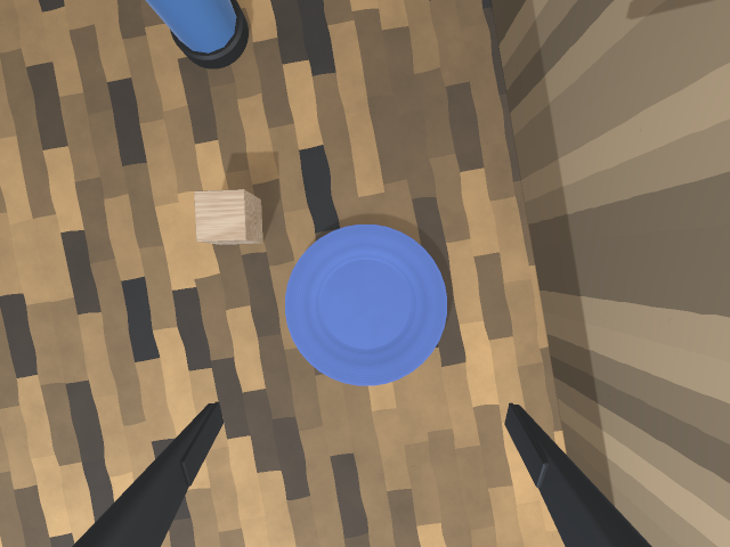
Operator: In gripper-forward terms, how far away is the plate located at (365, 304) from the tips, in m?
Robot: 0.260 m
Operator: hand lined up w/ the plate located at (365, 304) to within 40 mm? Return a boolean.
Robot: false
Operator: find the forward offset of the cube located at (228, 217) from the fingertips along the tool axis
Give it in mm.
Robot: 250 mm
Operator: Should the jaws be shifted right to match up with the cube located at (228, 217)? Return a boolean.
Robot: false
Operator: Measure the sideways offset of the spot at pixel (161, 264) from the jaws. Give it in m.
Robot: left 0.262 m
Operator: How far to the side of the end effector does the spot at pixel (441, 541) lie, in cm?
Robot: right 10.0 cm
